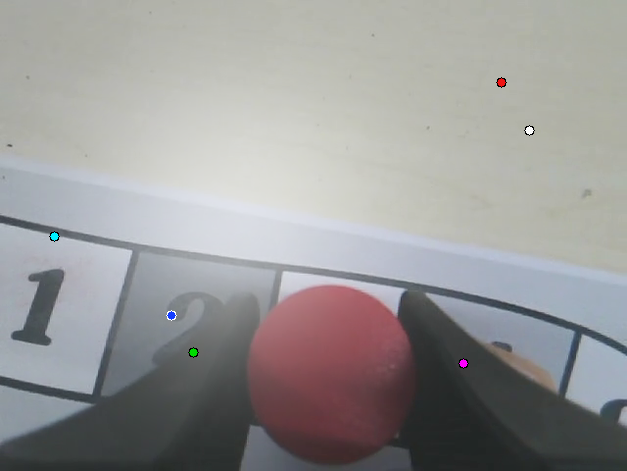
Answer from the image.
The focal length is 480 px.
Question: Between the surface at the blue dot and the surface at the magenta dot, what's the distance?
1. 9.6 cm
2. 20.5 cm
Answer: 1. 9.6 cm

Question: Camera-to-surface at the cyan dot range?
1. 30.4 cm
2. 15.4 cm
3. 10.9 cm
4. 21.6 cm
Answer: 2. 15.4 cm

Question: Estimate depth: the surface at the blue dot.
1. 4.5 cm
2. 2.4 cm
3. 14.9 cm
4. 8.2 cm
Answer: 3. 14.9 cm

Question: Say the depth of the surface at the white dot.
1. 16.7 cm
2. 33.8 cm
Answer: 1. 16.7 cm

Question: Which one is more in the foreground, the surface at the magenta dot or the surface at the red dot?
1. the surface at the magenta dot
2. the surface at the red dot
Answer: 1. the surface at the magenta dot

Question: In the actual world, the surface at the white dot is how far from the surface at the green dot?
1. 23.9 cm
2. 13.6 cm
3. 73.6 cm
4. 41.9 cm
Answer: 2. 13.6 cm

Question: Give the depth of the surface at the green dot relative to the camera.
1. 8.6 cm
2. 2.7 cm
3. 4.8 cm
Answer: 1. 8.6 cm

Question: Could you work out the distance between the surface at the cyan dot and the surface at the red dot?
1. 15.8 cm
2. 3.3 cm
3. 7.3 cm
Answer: 1. 15.8 cm

